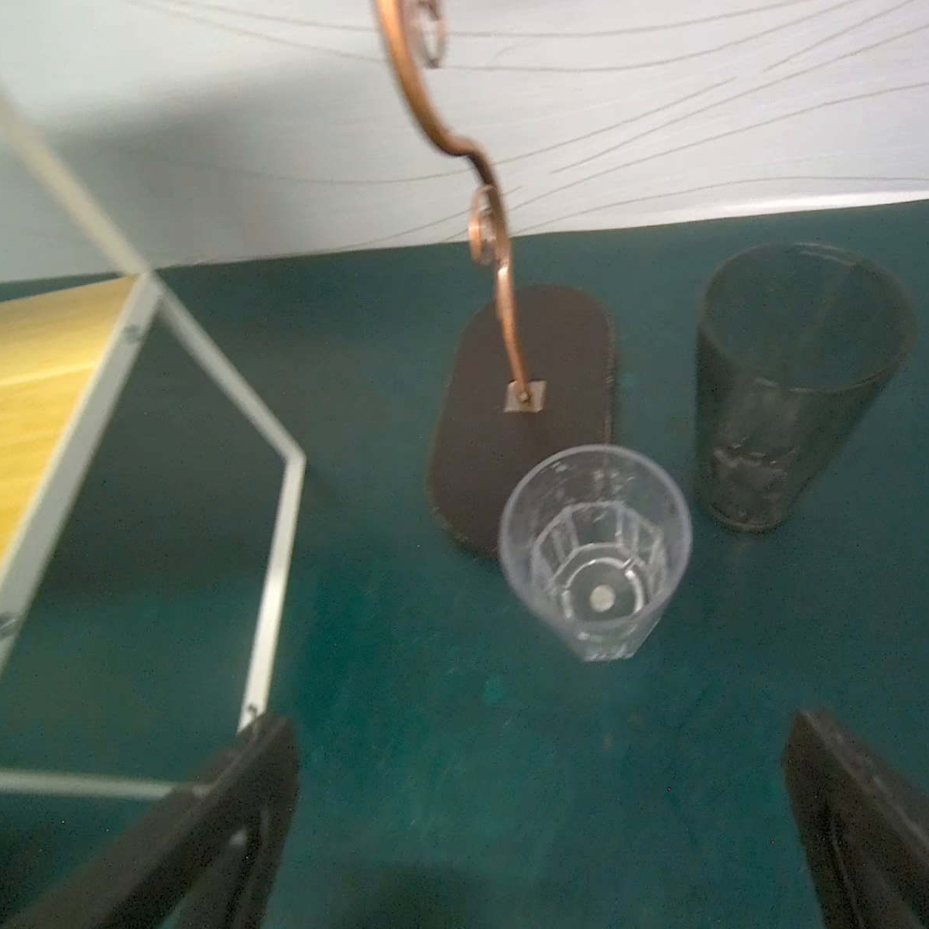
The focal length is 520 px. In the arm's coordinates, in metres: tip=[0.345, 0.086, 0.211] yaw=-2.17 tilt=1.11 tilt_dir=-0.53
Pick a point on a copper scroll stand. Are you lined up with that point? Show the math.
Copper scroll stand: at (528, 419)
Where the gripper would land, going straight down: (587, 832)
Gap right in the image ≈ -0.026 m
Gap up in the image ≈ 0.221 m
Image right, in the arm's axes = (cos(yaw), sin(yaw)) = (cos(-2.17), sin(-2.17)) = (-0.564, -0.826)
Image up, in the arm's axes = (-sin(yaw), cos(yaw)) = (0.826, -0.564)
Move = gap right × image right + gap up × image up = -0.026 × (-0.564, -0.826) + 0.221 × (0.826, -0.564) = (0.197, -0.103) m
Goal = tip + move = (0.345, 0.086) + (0.197, -0.103) = (0.542, -0.017) m
Distance to move = √(0.197² + (-0.103)²) = 0.222 m
Lined up (within 0.02 m)? 0.222 ≥ 0.02, so no
